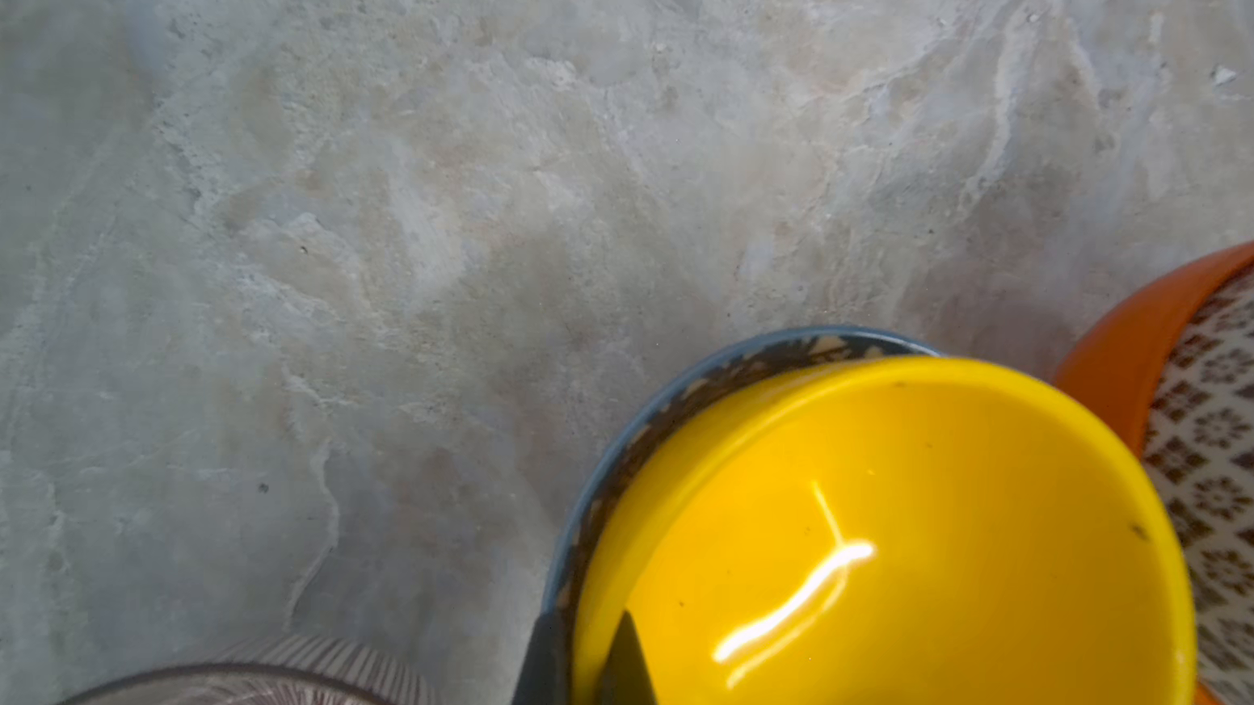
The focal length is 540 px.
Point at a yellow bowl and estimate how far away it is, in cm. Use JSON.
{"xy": [890, 560], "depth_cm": 12.0}
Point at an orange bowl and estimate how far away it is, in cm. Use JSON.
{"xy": [1111, 371], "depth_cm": 12.8}
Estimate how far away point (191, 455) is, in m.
0.146
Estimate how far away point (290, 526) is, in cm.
14.8
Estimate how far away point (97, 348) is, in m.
0.143
